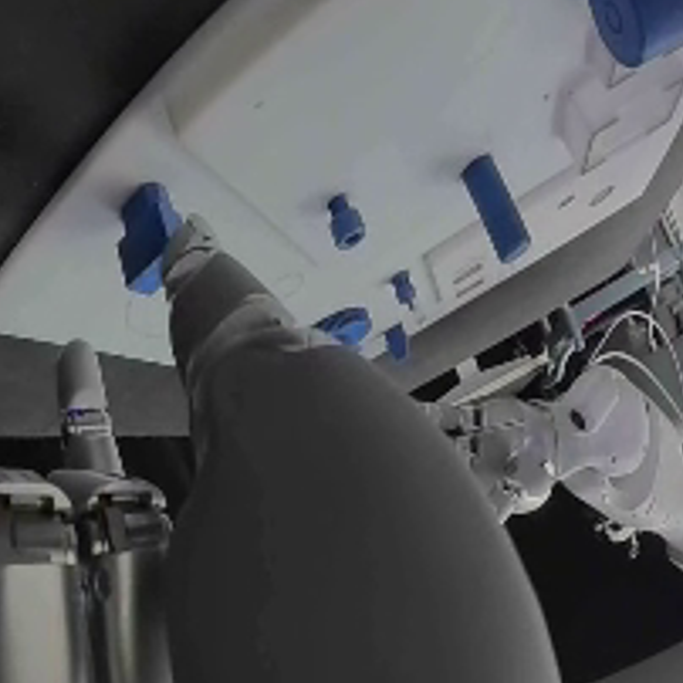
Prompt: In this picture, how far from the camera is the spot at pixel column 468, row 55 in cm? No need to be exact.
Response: 14 cm.

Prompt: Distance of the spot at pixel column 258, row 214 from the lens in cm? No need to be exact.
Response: 19 cm.

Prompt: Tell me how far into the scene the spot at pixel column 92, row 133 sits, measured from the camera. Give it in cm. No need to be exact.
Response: 12 cm.

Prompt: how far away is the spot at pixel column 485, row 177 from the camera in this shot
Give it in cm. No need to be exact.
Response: 20 cm.

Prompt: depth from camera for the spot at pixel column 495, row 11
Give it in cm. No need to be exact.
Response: 13 cm.

